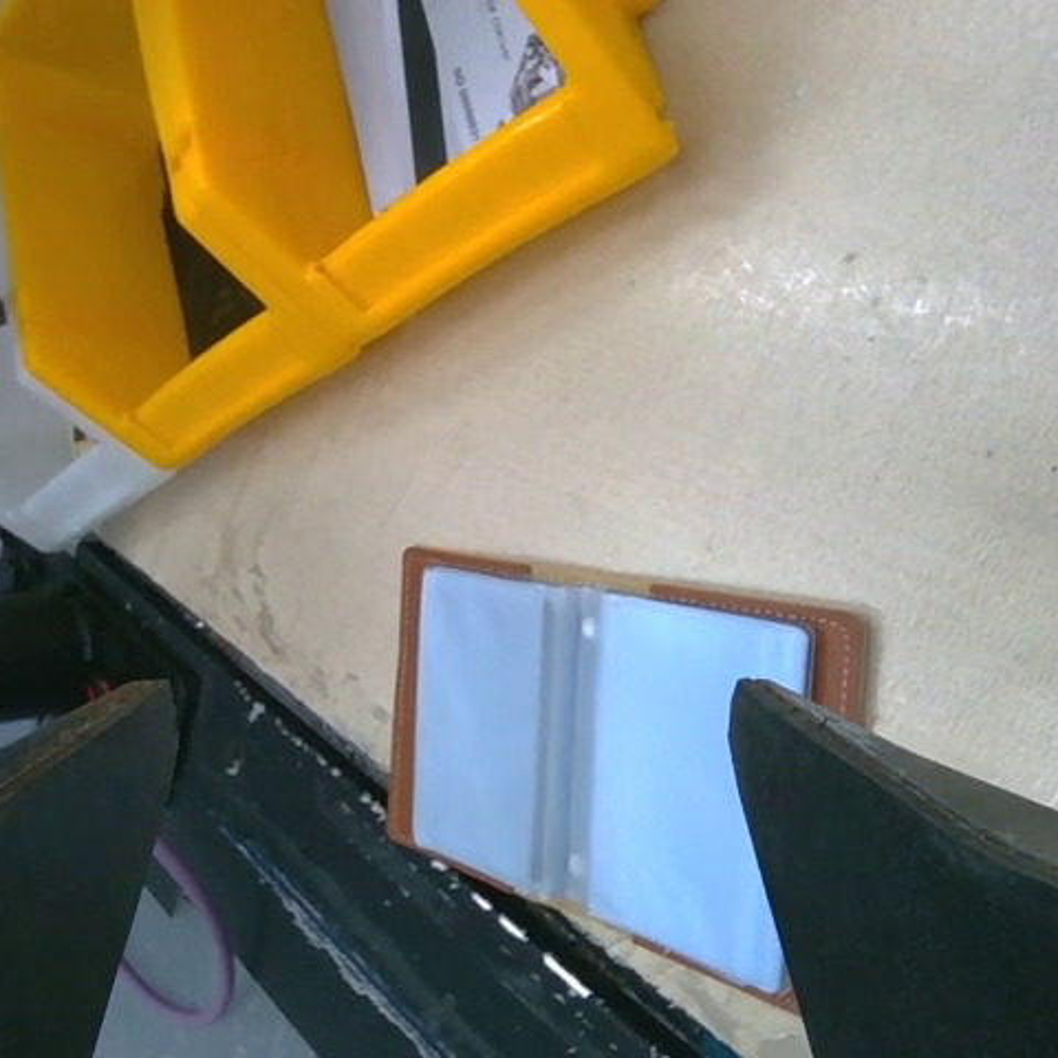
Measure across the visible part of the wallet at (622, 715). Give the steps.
True span ≈ 9.8 cm
Edge pixels: (593, 914), (642, 581)
Apparent span = √((642 - 593)² + (914 - 581)²) = 337 px
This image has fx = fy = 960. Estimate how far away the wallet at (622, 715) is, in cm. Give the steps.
Distance from the camera = focal length · true span / apparent span = 960 · 9.8 / 337 = 27.9 cm
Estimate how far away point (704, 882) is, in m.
0.253
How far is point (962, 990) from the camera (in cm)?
7.9
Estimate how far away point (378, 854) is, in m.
0.350
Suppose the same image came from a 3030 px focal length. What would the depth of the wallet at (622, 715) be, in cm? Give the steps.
Distance from the camera = focal length · true span / apparent span = 3030 · 9.8 / 337 = 88.1 cm
